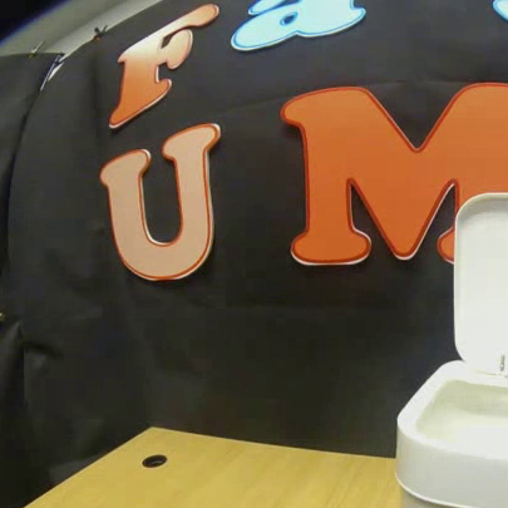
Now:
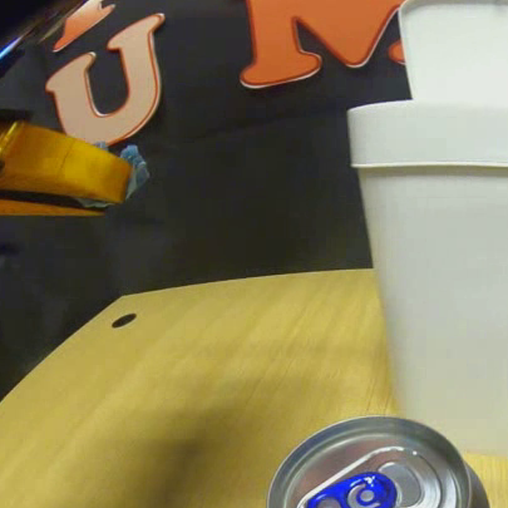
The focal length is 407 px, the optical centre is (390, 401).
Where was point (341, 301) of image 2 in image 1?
[363, 498]
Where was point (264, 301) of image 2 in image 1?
[290, 480]
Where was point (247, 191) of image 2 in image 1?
[286, 365]
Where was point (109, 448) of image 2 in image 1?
out of view
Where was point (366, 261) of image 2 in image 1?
[390, 446]
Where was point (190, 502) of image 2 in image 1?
out of view
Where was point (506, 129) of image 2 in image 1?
out of view
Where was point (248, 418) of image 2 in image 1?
out of view
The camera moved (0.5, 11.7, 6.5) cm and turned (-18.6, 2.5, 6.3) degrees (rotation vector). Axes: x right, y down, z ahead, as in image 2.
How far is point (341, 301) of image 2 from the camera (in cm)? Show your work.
Match in image 1: (363, 498)
Lens distortion: too large to triangulate
Depth by eye ≈ 50.8 cm
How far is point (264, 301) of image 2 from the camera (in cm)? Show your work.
Match in image 1: (290, 480)
Lens distortion: too large to triangulate
Depth by eye ≈ 53.5 cm
